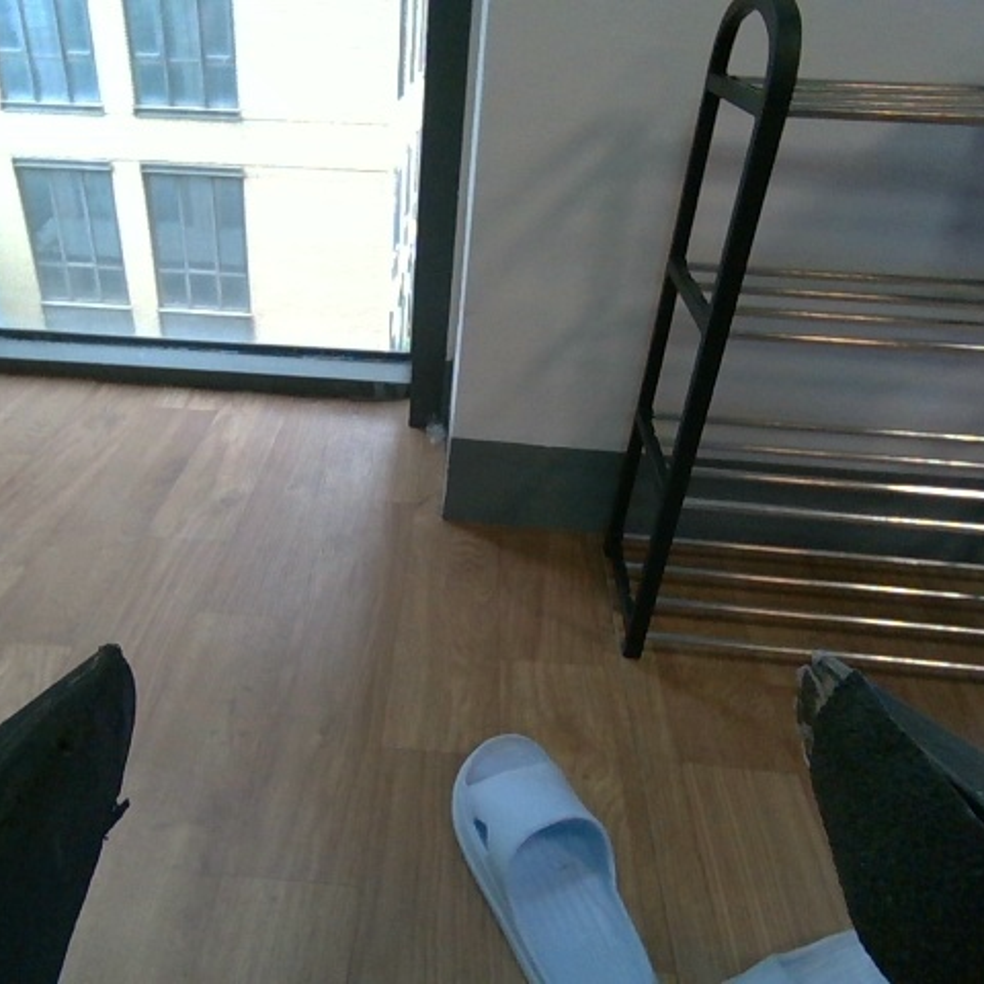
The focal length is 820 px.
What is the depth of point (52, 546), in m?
0.957
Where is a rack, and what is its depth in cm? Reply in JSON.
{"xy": [716, 329], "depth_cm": 57.6}
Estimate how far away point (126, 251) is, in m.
1.496
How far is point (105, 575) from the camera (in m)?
0.910
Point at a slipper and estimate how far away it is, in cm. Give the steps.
Location: (550, 870)
Opposite edges: (489, 903), (610, 842)
Apparent size = √((610 − 489)² + (903 − 842)²) = 136 px
Actual size ≈ 9.8 cm
Distance = focal length × actual size / apparent size = 820 × 9.8 / 136 = 59.1 cm
